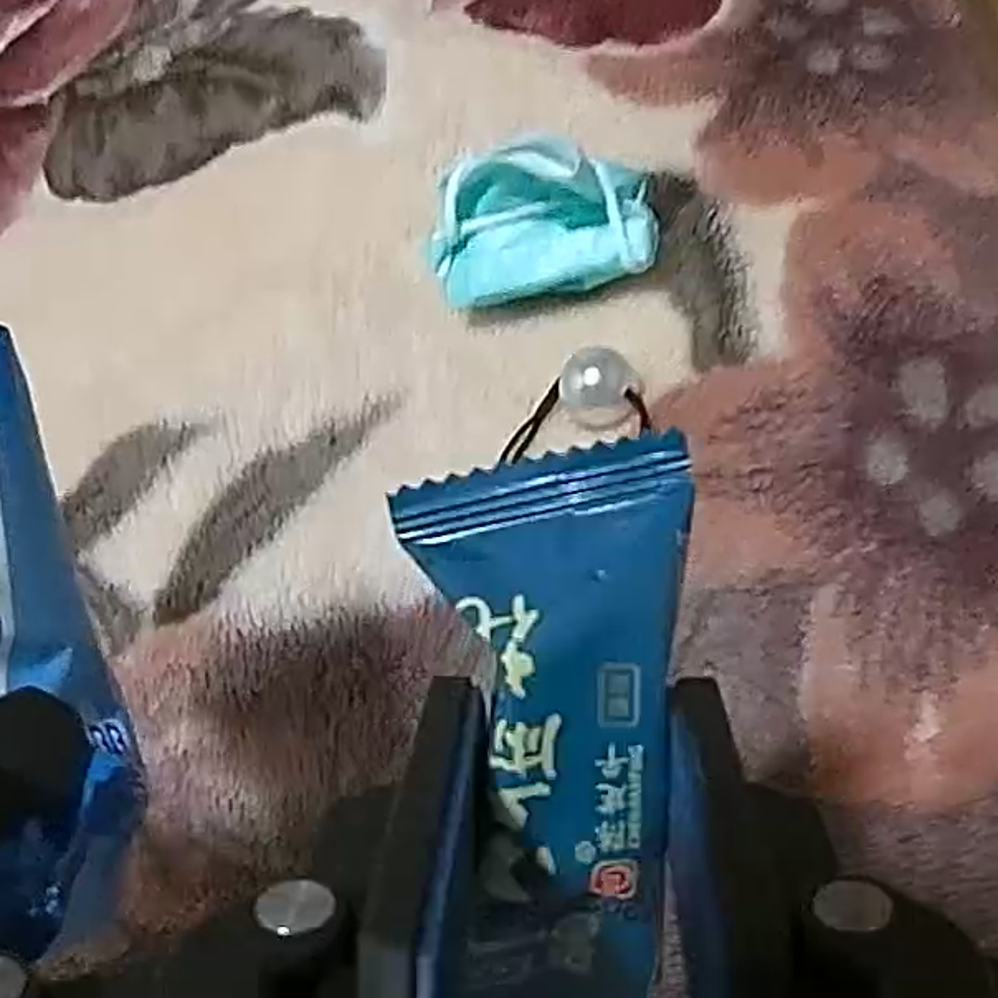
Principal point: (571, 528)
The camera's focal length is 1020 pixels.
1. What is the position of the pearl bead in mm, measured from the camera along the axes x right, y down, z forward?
(12, -22, 300)
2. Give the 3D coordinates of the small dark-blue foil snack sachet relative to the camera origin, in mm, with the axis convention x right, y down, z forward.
(1, 27, 107)
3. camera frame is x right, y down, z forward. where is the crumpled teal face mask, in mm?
(-2, -78, 324)
